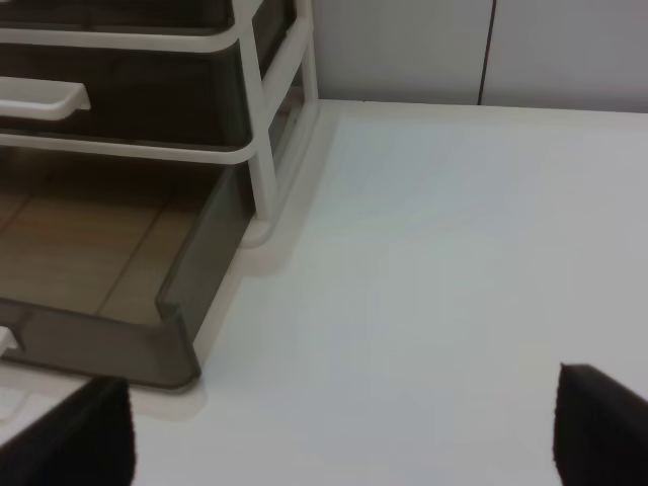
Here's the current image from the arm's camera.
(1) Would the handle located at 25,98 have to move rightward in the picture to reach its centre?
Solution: Yes
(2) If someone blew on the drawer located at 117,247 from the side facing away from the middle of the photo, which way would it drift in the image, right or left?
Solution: Right
